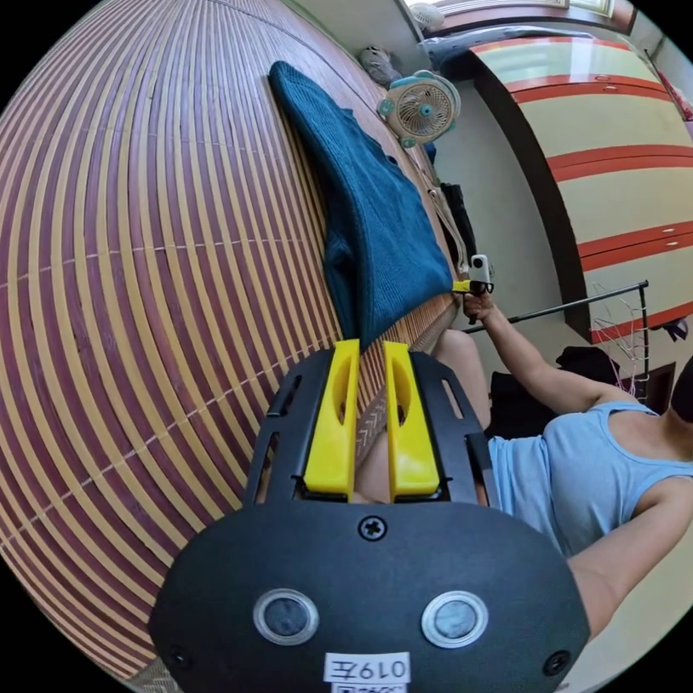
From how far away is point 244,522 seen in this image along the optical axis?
4.9cm

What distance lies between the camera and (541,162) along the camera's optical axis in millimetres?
1061

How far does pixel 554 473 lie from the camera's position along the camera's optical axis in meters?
0.377

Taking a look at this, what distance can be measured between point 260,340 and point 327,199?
208mm

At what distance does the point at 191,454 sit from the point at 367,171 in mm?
524

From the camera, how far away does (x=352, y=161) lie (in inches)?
13.14

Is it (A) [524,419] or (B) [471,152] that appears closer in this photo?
(A) [524,419]

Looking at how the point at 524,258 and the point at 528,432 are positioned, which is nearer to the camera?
the point at 528,432

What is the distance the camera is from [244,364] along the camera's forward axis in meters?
0.169

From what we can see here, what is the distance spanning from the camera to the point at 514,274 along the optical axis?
1838 mm

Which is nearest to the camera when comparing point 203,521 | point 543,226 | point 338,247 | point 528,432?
point 203,521

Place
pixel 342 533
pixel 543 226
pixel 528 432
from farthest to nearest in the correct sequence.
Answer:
1. pixel 543 226
2. pixel 528 432
3. pixel 342 533

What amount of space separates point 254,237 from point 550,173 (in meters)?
2.105

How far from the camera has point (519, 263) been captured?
1.775 meters

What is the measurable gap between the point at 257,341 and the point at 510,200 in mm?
2502

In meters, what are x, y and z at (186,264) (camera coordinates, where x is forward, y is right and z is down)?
(0.137, -0.109, -0.055)

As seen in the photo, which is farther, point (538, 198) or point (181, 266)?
point (538, 198)

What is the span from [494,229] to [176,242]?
245.5cm

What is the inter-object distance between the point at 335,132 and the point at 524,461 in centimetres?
83.2

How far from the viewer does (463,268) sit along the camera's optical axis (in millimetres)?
1318

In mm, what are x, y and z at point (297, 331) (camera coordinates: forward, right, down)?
(219, -45, -14)

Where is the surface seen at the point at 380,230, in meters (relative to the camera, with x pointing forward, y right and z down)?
(0.382, 0.057, -0.201)

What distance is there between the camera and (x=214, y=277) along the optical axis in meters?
0.156
